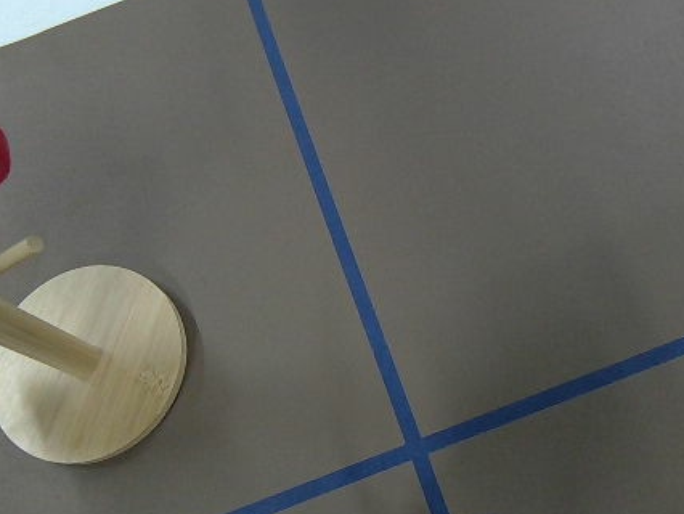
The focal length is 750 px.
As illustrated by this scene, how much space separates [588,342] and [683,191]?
0.384 ft

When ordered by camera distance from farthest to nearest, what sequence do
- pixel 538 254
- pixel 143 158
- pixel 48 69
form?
1. pixel 48 69
2. pixel 143 158
3. pixel 538 254

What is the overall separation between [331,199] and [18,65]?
276 mm

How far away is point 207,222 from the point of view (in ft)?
1.698

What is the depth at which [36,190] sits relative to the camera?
21.80 inches

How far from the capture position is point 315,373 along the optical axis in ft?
1.522

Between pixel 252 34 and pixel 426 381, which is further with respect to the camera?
pixel 252 34

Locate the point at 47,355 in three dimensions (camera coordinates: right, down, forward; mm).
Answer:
(-166, 56, 438)

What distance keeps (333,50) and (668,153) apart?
24.4cm

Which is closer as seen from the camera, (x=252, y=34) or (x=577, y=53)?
(x=577, y=53)

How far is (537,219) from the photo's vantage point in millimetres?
471

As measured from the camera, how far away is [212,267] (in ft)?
1.655

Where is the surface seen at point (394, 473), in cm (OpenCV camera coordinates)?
(3.0, 12.7, 43.2)

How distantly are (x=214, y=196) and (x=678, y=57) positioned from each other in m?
0.328

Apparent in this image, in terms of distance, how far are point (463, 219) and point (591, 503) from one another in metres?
0.191

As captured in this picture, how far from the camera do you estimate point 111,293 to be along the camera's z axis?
1.631 feet

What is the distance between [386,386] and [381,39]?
0.827 ft

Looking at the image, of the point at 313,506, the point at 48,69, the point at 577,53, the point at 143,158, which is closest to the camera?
the point at 313,506

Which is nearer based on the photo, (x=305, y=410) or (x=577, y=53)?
(x=305, y=410)

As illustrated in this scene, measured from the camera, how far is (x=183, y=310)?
1.631ft

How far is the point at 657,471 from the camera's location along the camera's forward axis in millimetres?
403

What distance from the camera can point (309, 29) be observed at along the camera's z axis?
0.559m

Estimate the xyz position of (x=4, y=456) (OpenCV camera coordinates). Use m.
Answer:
(-0.212, 0.126, 0.484)
